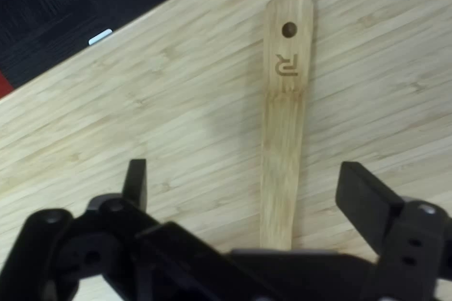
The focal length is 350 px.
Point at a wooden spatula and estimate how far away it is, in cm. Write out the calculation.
Position in the image: (288, 11)
Edges: (262, 121), (303, 123)
Span in the image = sqrt((303 - 262)^2 + (123 - 121)^2) = 41 px
True span ≈ 2.2 cm
Depth = focal length * true span / span in the image = 350 * 2.2 / 41 = 18.8 cm
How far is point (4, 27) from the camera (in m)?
1.03
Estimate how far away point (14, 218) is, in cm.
28.2
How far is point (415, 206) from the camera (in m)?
0.12
